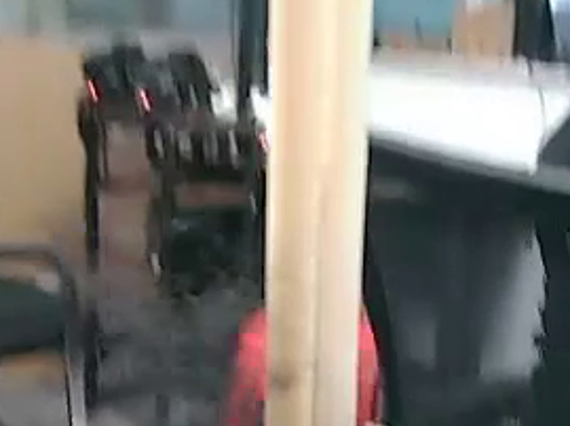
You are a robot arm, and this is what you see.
How far off is the spot at pixel (100,108) from whoever took this picture, in m? 1.71
From the camera, how far is the spot at pixel (161,5), in m? 2.81
ok so the spot at pixel (408,245) and the spot at pixel (497,32), which one is further away from the camera in this shot spot at pixel (497,32)
i need the depth for the spot at pixel (142,363)
(in m) 1.84
How far off is the spot at pixel (201,119) from whoever took this picture, in m? 1.68
What is the depth value of the spot at pixel (136,220), in m? 1.82
